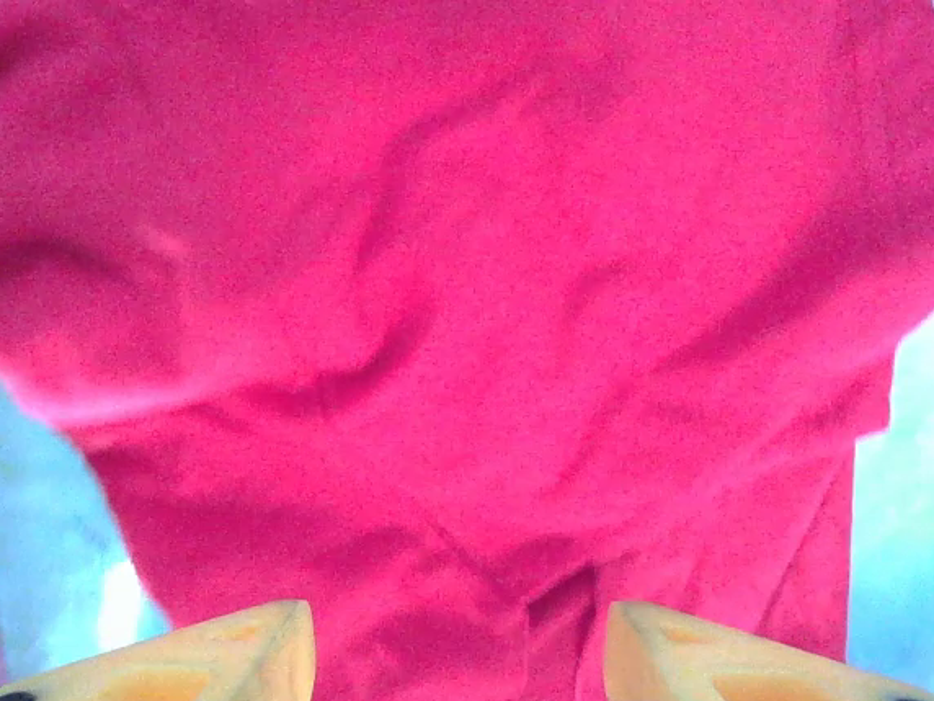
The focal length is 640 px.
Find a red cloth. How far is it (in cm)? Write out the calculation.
Position in the image: (467, 322)
Opposite edges: (15, 392), (887, 392)
Apparent size = 887 - 15 = 872 px
Actual size ≈ 26.6 cm
Distance from the camera = focal length * actual size / apparent size = 640 * 26.6 / 872 = 19.5 cm
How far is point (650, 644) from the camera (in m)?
0.076
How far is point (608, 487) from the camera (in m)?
0.209
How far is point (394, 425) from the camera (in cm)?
18.6
